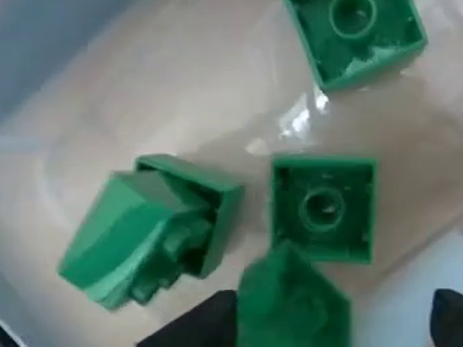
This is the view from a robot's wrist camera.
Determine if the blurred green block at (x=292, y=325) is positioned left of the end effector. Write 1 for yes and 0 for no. 1
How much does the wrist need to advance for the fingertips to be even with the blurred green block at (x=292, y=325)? 1.3 cm more.
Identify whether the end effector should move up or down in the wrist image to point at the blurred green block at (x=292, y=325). It has to go down to point at the blurred green block at (x=292, y=325).
